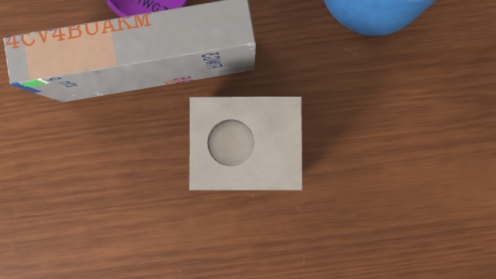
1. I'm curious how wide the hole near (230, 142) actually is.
0.031 m
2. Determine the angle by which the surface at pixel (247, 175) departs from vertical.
90°
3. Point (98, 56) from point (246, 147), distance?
0.113 m
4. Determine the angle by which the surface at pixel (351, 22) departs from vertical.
0°
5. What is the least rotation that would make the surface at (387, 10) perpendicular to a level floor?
0°
